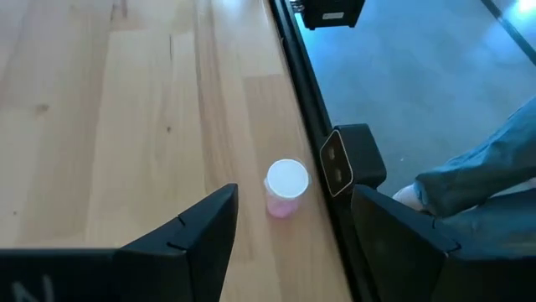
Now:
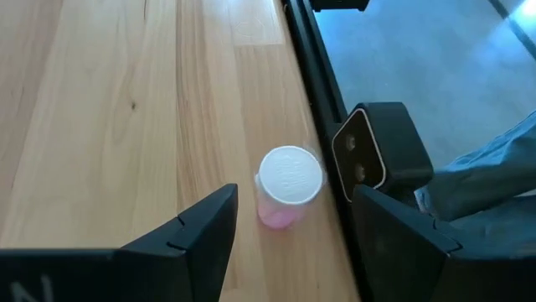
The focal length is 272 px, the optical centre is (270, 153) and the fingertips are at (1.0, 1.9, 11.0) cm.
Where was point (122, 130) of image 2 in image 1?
[161, 147]
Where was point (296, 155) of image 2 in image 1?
[291, 166]
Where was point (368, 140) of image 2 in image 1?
[341, 152]
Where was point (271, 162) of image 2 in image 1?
[274, 171]
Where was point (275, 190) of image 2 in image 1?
[277, 189]
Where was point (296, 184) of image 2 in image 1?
[291, 184]
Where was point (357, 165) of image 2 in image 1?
[336, 170]
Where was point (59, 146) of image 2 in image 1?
[116, 161]
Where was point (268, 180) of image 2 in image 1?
[272, 183]
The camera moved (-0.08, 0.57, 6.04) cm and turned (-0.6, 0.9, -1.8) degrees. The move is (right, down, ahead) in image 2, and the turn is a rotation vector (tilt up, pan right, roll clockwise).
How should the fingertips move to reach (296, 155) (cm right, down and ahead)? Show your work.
Same point in image 1: (291, 166)
Lens distortion: small, but the point shifts too little to triangulate reliably
Depth ≈ 11.9 cm
Right of the camera = (x - centre x) · depth / focal length = (296 - 270) · 11.9 / 272 = 1.1 cm
Down from the camera = (y - centre y) · depth / focal length = (155 - 153) · 11.9 / 272 = 0.1 cm
Offset = (right, down, depth) - fingertips = (1.1, 0.1, 11.9) - (1.0, 1.9, 11.0) = (0.1, -1.8, 0.9) cm
If I closed now, would that point be between the fingertips? no
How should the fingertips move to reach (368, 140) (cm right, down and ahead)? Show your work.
Same point in image 1: (341, 152)
Lens distortion: small
Corrected for the turn = (341, 152) rotated by (0.6, -0.9, 1.8) degrees = (336, 151)
Disparity in x = 336 - 368 = -32 px
Pixels from centre = 336 - 270 = 66 px
Depth = (focal length · move right - pixels from centre · move ahead) / disparity = (272 · (-0.08) - 66 · 6.04) / (-32) = (-21.76 - 398.64) / (-32) = -420.4 / (-32) = 13.1 cm
Right of the camera = (x - centre x) · depth / focal length = (368 - 270) · 13.1 / 272 = 4.7 cm
Down from the camera = (y - centre y) · depth / focal length = (140 - 153) · 13.1 / 272 = -0.6 cm
Offset = (right, down, depth) - fingertips = (4.7, -0.6, 13.1) - (1.0, 1.9, 11.0) = (3.7, -2.5, 2.1) cm
If I closed now, would that point be between the fingertips? no
